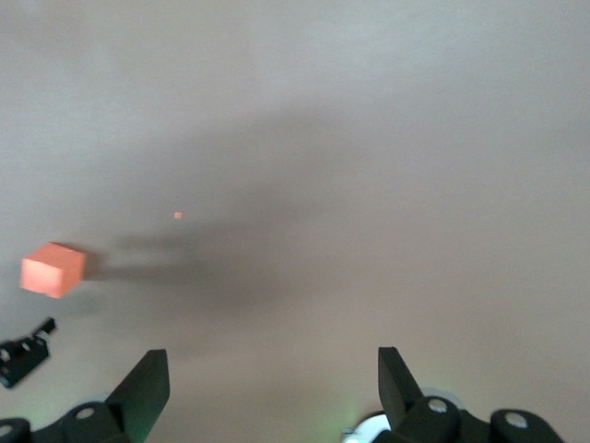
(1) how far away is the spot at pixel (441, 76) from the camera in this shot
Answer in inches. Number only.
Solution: 18.5
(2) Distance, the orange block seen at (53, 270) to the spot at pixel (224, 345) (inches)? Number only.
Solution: 12.4
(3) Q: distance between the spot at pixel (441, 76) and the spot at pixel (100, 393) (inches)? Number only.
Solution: 34.6
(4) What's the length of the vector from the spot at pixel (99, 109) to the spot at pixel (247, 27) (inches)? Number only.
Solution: 10.0
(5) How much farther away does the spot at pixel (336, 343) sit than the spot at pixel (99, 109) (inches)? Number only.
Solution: 4.7
